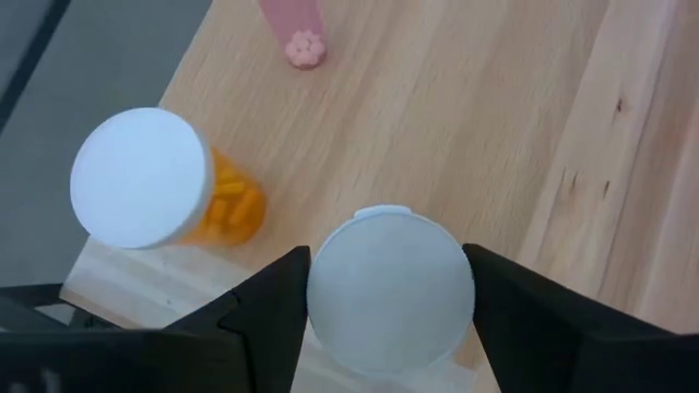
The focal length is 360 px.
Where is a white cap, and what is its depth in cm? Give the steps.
Pixel: (142, 175)
Endpoints: (71, 178), (213, 178)
Size in pixels = 213 - 71 = 142 px
Actual size ~ 4.5 cm
Distance from the camera = focal length * actual size / size in pixels = 360 * 4.5 / 142 = 11.4 cm
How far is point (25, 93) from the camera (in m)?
1.26
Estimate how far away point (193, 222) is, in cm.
11.2
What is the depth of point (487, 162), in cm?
17.1
